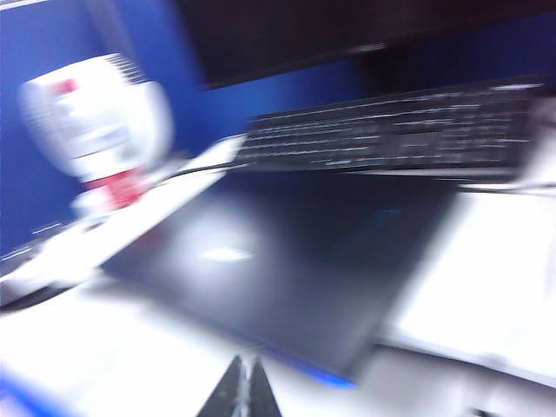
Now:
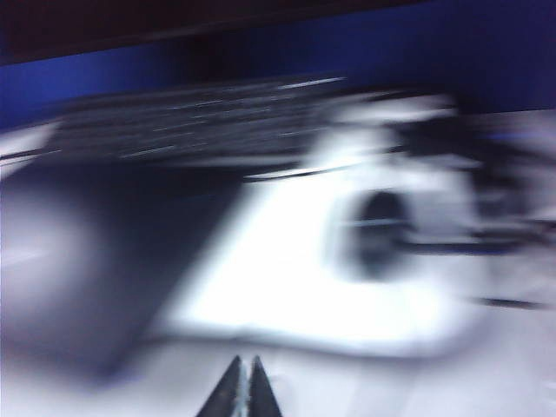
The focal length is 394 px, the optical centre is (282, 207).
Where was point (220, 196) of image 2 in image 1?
[425, 209]
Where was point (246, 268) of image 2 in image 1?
[459, 288]
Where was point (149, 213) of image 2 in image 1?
[353, 222]
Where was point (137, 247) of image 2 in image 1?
[345, 254]
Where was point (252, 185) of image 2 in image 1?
[459, 198]
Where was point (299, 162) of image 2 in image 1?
[514, 174]
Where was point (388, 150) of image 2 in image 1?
out of view
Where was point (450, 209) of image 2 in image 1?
out of view
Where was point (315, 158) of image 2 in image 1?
[534, 169]
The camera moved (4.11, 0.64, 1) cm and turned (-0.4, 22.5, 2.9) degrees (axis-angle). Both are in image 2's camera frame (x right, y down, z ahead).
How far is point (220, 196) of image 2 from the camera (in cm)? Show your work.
In image 1: (425, 209)
Lens distortion: small
Corrected for the turn = (425, 209) rotated by (0.4, -22.5, -2.9) degrees = (264, 203)
Parallax in x = 264 - 220 = 44 px
Pixels from centre = 264 - 282 = -18 px
Depth = (focal length * move right - pixels from centre * move ahead) / parallax = (394 * 4.11 - (-18) * 1) / 44 = (1619.34 - (-18)) / 44 = 1637.34 / 44 = 37.2 cm
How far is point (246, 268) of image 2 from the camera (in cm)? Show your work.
In image 1: (459, 288)
Lens distortion: small
Corrected for the turn = (459, 288) rotated by (0.4, -22.5, -2.9) degrees = (297, 274)
Parallax in x = 297 - 246 = 51 px
Pixels from centre = 297 - 282 = 15 px
Depth = (focal length * move right - pixels from centre * move ahead) / parallax = (394 * 4.11 - 15 * 1) / 51 = (1619.34 - 15) / 51 = 1604.34 / 51 = 31.5 cm
